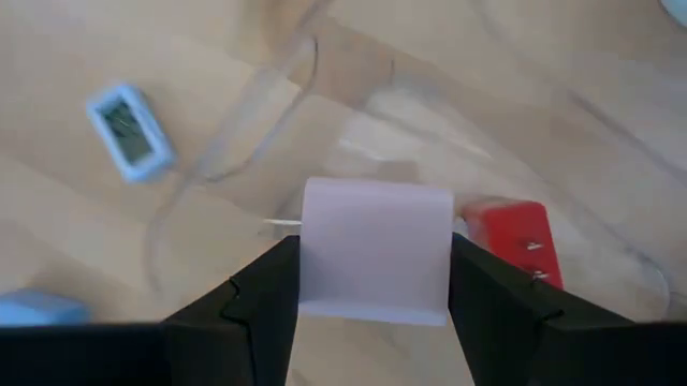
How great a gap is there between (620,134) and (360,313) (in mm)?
207

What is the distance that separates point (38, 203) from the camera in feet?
0.880

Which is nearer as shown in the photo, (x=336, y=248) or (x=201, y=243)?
(x=336, y=248)

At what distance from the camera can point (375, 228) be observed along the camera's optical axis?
9.9 cm

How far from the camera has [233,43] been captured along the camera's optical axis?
0.791 ft

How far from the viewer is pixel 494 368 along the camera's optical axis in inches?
2.97

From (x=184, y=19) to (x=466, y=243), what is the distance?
249 millimetres

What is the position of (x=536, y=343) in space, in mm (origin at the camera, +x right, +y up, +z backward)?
(34, -27, -61)

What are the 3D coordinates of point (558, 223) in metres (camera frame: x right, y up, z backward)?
(0.134, -0.020, -0.214)

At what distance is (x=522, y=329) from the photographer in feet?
0.213

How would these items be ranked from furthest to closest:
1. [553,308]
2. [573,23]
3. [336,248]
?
[573,23], [336,248], [553,308]

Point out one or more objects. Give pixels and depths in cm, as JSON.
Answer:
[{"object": "pale lavender square block", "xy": [375, 249], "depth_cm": 9.8}]

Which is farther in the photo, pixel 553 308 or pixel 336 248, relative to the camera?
pixel 336 248

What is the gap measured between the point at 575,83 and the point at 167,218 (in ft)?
0.934

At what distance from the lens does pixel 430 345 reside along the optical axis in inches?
8.93

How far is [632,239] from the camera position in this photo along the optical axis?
20.8 cm

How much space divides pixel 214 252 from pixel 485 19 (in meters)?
0.237

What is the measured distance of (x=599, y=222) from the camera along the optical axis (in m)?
0.211
